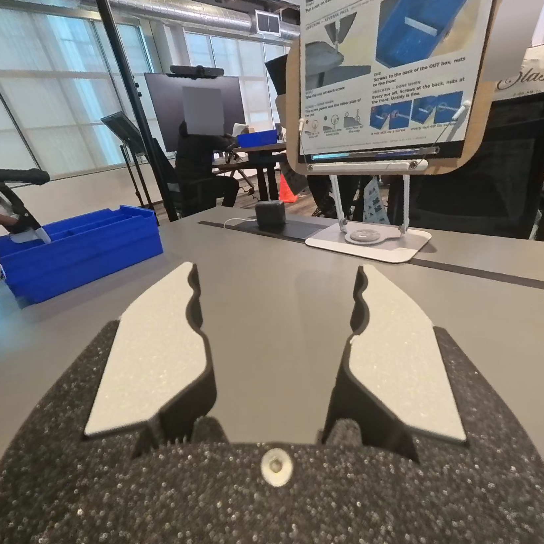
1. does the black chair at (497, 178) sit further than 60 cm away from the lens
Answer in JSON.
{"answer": true}
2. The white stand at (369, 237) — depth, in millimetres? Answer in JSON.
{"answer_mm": 550}
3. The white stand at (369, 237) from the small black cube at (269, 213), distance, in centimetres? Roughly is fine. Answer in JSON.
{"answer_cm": 29}
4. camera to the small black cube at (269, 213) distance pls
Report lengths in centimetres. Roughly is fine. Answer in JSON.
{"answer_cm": 73}
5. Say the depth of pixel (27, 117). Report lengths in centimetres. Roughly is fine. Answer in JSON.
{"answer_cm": 393}
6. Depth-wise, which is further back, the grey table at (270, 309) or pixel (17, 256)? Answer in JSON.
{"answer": "pixel (17, 256)"}
